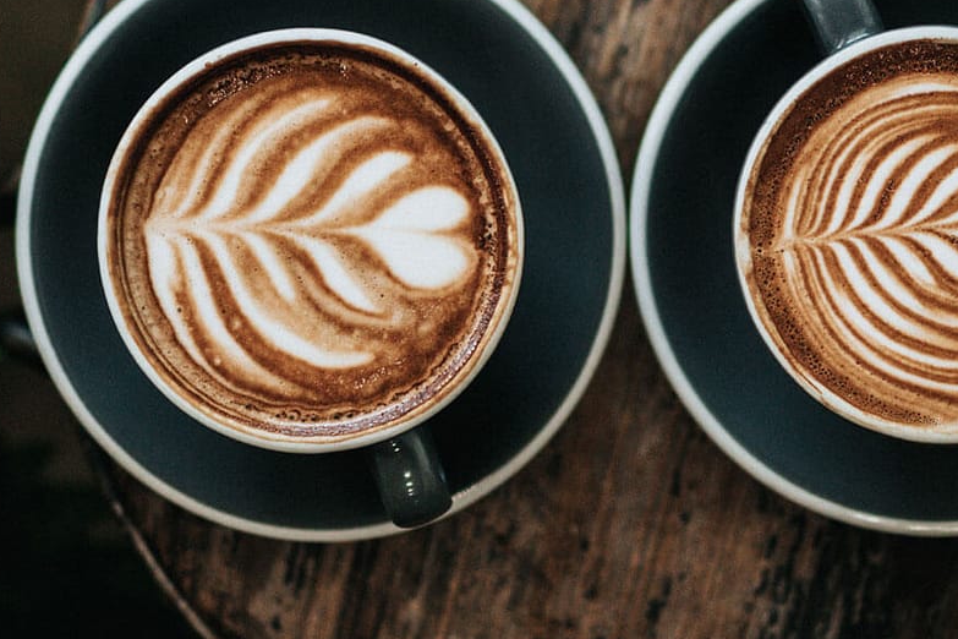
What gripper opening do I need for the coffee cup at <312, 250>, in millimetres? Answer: Approx. 99 mm
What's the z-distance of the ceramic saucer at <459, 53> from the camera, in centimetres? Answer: Approx. 37.8 cm
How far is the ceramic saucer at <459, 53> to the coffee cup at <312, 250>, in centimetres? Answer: Approx. 6.1 cm
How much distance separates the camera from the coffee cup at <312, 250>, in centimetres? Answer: Approx. 36.1 cm
